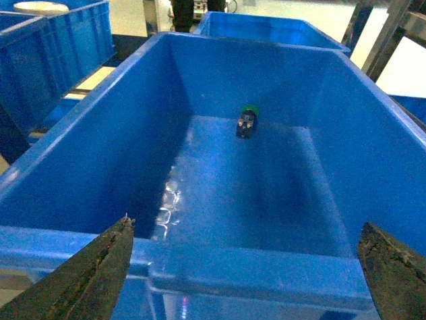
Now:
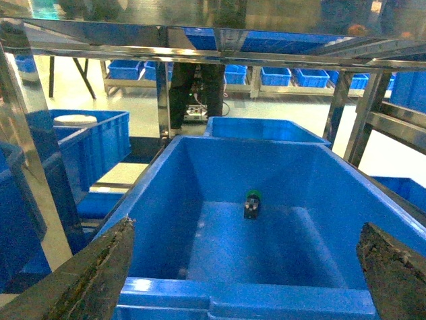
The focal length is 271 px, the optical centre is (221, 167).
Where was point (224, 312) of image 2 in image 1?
[166, 284]
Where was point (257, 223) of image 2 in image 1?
[250, 143]
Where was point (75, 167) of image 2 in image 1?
[35, 69]
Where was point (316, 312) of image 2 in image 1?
[295, 293]
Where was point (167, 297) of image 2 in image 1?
hidden
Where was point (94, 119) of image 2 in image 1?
[65, 8]
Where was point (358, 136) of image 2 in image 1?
[385, 43]
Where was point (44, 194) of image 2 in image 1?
out of view
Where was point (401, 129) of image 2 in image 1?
out of view
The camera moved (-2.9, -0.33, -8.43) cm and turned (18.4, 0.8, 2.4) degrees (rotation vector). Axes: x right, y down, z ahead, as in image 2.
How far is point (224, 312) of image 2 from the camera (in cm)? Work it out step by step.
Same point in image 1: (166, 284)
Lens distortion: small
Without the rotation = (166, 284) rotated by (-18.4, -0.8, -2.4) degrees = (157, 413)
Parallax in y = 413 - 312 = 101 px
Pixels from centre = 413 - 167 = 246 px
Depth = (focal length × move down - pixels from centre × move ahead) / parallax = (271 × (-0.33) - 246 × (-8.43)) / 101 = (-89.43 - (-2073.78)) / 101 = 1984.35 / 101 = 19.6 cm
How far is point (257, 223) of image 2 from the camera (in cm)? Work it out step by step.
Same point in image 1: (250, 143)
Lens distortion: small
Without the rotation = (250, 143) rotated by (-18.4, -0.8, -2.4) degrees = (248, 230)
Parallax in x = 248 - 257 = -9 px, too small to triangulate
Depth by eye ≈ 62.1 cm
